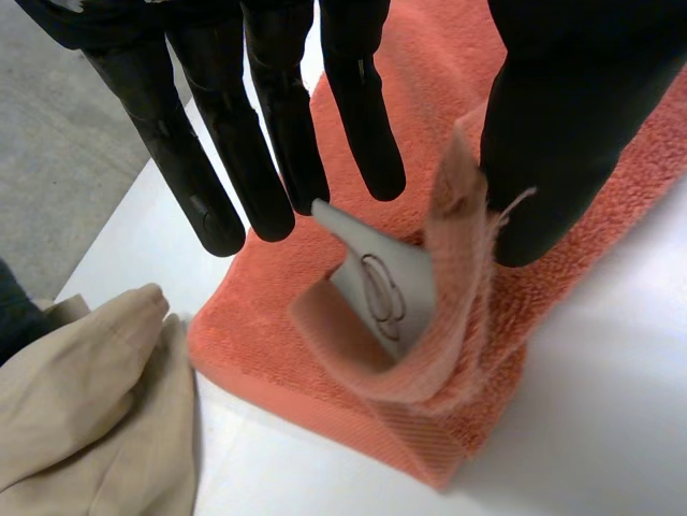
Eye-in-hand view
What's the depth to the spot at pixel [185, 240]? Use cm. approximately 41.5 cm
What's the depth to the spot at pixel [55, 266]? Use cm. approximately 62.6 cm
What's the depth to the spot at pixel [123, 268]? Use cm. approximately 48.7 cm
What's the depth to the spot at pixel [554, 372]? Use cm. approximately 16.2 cm
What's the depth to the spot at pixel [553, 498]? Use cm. approximately 14.4 cm
